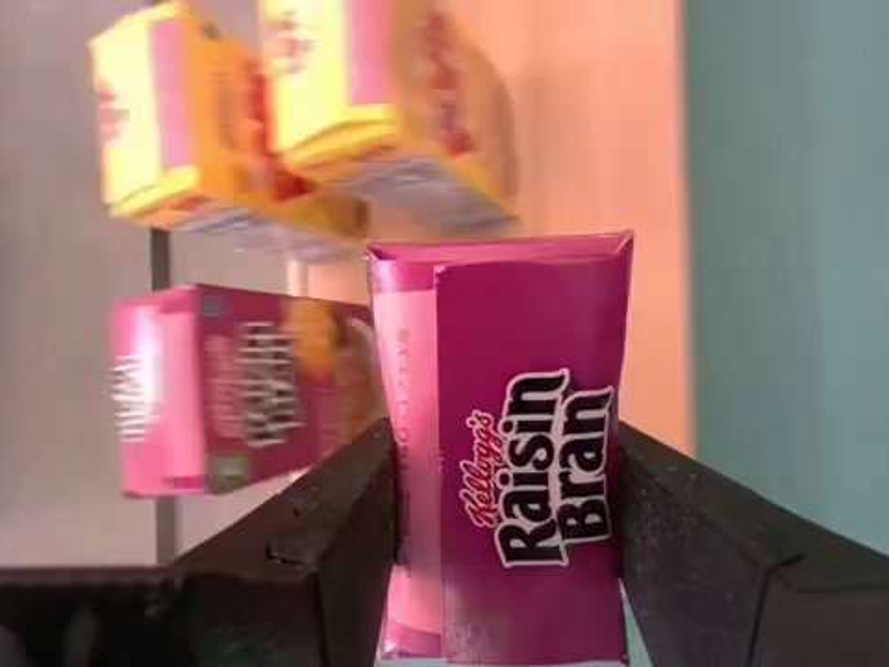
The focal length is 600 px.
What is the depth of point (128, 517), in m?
1.634
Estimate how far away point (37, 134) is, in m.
1.829
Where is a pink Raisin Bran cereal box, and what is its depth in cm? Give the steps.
Position in the image: (500, 314)
Endpoints: (398, 454), (614, 448)
Apparent span = sqrt((614 - 398)^2 + (454 - 448)^2) = 216 px
Real span ≈ 3.4 cm
Depth = focal length * real span / apparent span = 600 * 3.4 / 216 = 9.4 cm
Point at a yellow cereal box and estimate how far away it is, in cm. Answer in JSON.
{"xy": [389, 95], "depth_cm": 17.6}
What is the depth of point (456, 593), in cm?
9.2
